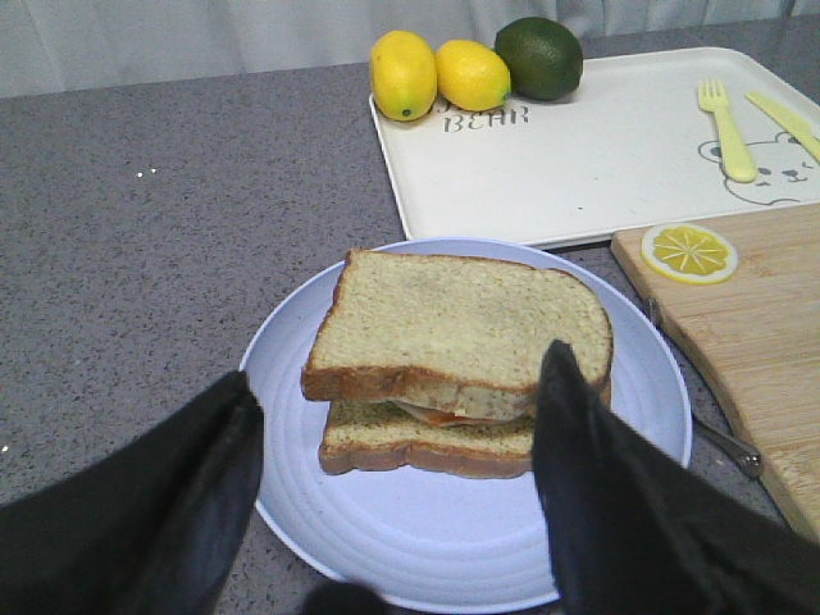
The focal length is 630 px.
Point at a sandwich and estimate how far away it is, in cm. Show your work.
Pixel: (431, 342)
Endpoints: (307, 358), (609, 379)
Apparent size = √((609 - 307)² + (379 - 358)²) = 303 px
True size ≈ 13.9 cm
Depth = focal length × true size / apparent size = 630 × 13.9 / 303 = 28.9 cm
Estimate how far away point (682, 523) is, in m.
0.073
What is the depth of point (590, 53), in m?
0.686
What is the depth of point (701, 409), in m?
0.337
